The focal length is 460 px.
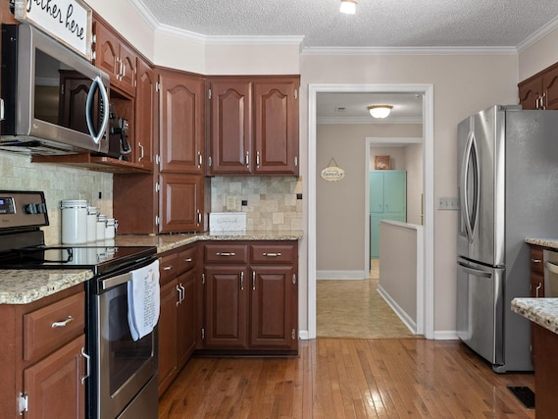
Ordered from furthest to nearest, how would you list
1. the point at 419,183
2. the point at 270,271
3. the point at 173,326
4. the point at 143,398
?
the point at 419,183
the point at 270,271
the point at 173,326
the point at 143,398

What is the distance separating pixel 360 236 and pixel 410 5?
4417 mm

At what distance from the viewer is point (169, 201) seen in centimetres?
344

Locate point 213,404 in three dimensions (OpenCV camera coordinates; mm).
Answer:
(-372, 1105, 2623)

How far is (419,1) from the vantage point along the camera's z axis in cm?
305

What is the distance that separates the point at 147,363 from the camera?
7.29ft

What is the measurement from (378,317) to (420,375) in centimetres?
154

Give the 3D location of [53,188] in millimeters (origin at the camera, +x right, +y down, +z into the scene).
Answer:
(-1243, -113, 2545)

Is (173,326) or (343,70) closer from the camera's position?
(173,326)

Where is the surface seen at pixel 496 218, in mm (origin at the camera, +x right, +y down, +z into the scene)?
(1474, 60, 3157)

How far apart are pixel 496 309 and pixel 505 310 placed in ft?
0.18

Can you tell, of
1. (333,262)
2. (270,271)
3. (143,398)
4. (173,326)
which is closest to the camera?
(143,398)

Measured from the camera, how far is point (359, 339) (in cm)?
391

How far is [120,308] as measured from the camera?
6.19 ft

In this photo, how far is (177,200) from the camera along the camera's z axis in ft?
11.4

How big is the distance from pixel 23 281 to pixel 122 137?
1500 millimetres

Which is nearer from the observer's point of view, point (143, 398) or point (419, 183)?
point (143, 398)

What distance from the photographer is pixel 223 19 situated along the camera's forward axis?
11.1 ft

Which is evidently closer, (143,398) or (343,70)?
(143,398)

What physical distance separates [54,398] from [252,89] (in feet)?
9.07

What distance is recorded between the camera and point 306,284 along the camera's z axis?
12.9 feet

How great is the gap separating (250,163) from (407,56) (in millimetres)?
1656

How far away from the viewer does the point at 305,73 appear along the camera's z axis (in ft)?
13.1
